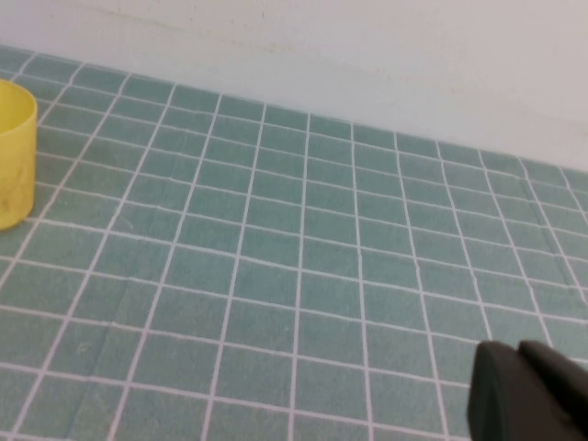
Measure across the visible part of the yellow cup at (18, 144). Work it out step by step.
True size ~ 10.0 cm
Endpoints: (18, 85), (18, 223)
Apparent size = 223 - 85 = 138 px
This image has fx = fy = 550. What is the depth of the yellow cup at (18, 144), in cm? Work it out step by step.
Distance from the camera = focal length * true size / apparent size = 550 * 10.0 / 138 = 39.9 cm
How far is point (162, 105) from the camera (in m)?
0.588
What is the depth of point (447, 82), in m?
0.625
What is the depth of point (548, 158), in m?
0.686
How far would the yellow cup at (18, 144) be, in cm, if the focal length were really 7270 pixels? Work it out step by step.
Distance from the camera = focal length * true size / apparent size = 7270 * 10.0 / 138 = 526.8 cm
